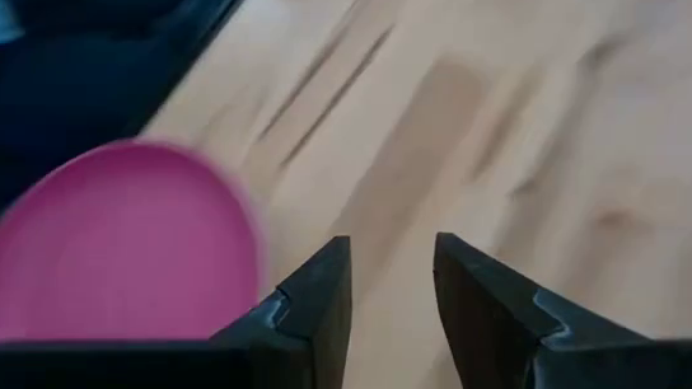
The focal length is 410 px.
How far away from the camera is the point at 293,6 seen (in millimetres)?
352

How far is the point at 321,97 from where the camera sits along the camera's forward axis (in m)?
0.320

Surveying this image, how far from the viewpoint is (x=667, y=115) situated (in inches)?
9.61

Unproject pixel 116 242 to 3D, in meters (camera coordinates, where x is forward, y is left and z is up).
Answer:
(0.294, 0.165, -0.034)

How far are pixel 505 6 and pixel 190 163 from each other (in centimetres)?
25.2

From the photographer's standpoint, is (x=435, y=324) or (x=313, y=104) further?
(x=313, y=104)

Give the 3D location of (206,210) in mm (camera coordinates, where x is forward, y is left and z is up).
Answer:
(279, 94, -11)

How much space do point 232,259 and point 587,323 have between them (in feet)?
0.761

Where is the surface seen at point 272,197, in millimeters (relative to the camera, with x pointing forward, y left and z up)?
(305, 54, -2)

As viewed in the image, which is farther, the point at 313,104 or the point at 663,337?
the point at 313,104

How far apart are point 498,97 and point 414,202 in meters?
0.092

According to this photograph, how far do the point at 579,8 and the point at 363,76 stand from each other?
15.7cm

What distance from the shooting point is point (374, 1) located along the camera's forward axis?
332 millimetres

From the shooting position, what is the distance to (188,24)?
0.372 meters

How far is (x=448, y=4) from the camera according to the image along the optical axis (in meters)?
0.311

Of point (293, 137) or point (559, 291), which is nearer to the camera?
point (559, 291)

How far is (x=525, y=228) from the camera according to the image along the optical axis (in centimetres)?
24.6

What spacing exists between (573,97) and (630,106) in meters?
0.033

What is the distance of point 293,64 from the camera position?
33.7 cm

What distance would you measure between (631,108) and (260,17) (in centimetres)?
29.3

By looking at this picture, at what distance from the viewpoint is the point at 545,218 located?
24.5 cm
